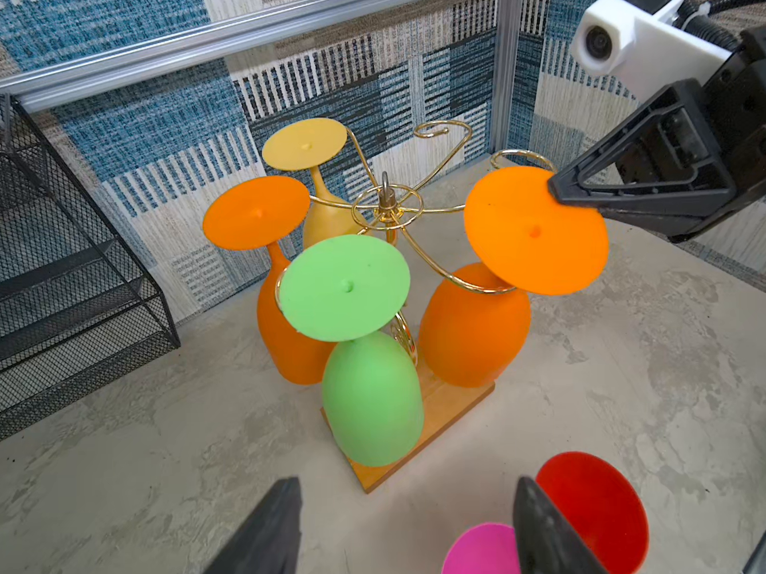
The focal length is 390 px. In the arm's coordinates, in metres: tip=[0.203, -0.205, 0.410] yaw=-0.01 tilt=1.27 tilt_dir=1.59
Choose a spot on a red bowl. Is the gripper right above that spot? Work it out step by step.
Red bowl: at (594, 497)
Going straight down, the gripper lands: below the picture
Offset right in the picture: about 0.143 m
Offset up in the picture: about 0.082 m
Picture right, in the arm's axes = (cos(yaw), sin(yaw)) = (cos(-0.01), sin(-0.01)) = (1.000, -0.010)
Picture up, in the arm's axes = (-sin(yaw), cos(yaw)) = (0.010, 1.000)
Move = offset right * picture right + offset up * picture up = 0.143 * (1.000, -0.010) + 0.082 * (0.010, 1.000) = (0.144, 0.081) m
New position = tip + move = (0.203, -0.205) + (0.144, 0.081) = (0.347, -0.124) m
Length of the move = sqrt(0.144^2 + 0.081^2) = 0.165 m
Lined up (within 0.02 m)? 0.165 >= 0.02, so no
